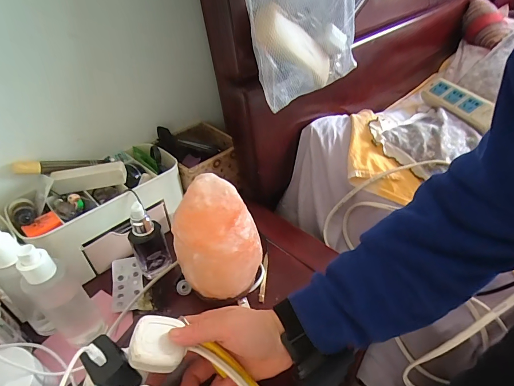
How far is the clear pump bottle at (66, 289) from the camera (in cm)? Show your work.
Opposite edges: (19, 247), (96, 337)
Physical size ≈ 13.1 cm
Apparent size = √((96 − 19)² + (337 − 247)²) = 118 px
Focal length ≈ 320 px
Distance = focal length × physical size / apparent size = 320 × 13.1 / 118 = 35.5 cm
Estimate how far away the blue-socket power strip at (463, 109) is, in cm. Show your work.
Opposite edges: (426, 85), (491, 121)
Physical size ≈ 16.0 cm
Apparent size = √((491 − 426)² + (121 − 85)²) = 74 px
Distance = focal length × physical size / apparent size = 320 × 16.0 / 74 = 69.2 cm
